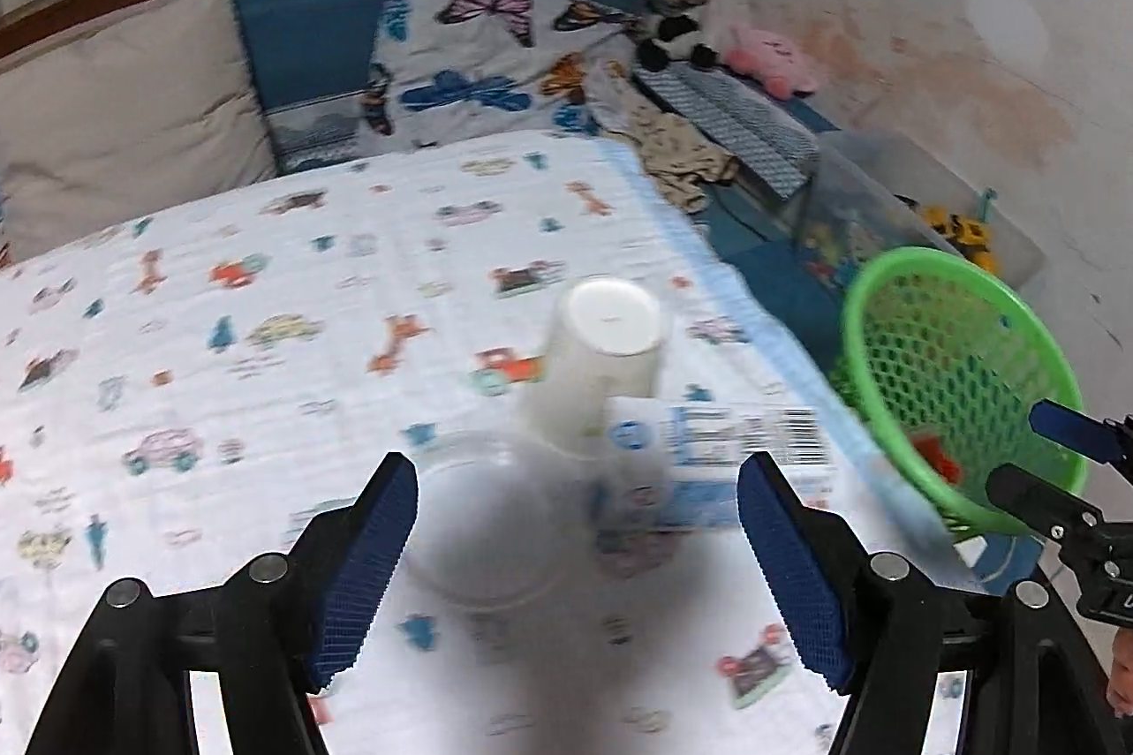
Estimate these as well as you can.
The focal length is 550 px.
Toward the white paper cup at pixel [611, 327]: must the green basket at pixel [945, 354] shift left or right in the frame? left
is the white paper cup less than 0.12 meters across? yes
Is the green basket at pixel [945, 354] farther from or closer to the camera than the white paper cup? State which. farther
